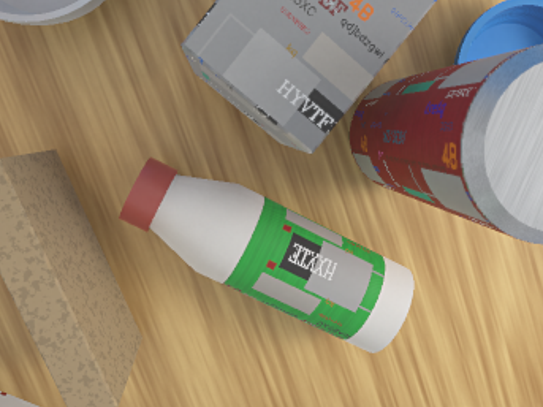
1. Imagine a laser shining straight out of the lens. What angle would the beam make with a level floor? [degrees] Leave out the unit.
80
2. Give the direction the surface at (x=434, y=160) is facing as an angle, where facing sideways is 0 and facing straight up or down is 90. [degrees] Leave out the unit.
0
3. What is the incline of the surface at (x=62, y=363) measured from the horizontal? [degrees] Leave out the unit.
0
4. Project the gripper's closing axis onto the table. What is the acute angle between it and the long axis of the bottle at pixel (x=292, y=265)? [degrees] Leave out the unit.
27
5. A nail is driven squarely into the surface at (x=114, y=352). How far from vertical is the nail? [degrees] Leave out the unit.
90
